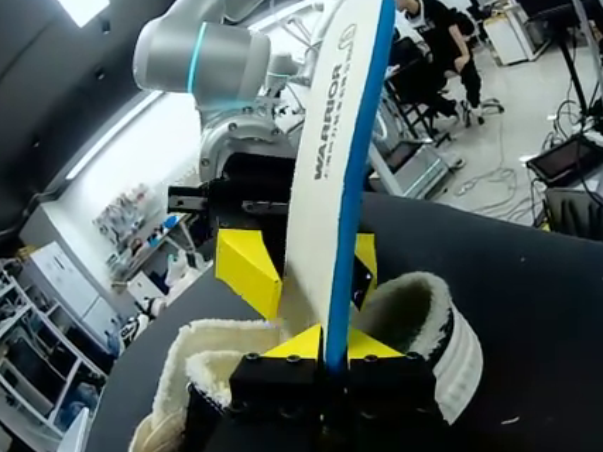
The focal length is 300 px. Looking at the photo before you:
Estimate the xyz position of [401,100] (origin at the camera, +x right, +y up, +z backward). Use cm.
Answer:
(83.3, 106.9, -228.0)

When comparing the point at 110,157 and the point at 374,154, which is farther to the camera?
the point at 110,157

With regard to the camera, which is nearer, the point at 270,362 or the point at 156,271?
the point at 270,362

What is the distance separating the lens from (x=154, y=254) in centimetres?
414.1

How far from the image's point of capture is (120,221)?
4122 millimetres

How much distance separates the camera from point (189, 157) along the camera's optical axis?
4305 millimetres

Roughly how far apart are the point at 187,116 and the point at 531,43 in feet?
16.202

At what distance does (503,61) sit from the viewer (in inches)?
105.93

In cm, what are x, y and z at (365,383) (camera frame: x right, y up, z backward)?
(1.8, -4.8, -8.0)

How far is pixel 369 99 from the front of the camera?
0.090 m

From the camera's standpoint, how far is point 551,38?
229.1cm

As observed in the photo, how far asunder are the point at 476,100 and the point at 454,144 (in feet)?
1.683

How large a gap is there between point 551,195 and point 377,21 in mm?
962

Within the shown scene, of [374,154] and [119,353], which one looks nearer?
[374,154]

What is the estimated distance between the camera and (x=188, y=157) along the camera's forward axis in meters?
4.302

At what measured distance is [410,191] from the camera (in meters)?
1.634

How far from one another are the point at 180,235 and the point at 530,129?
14.413 ft
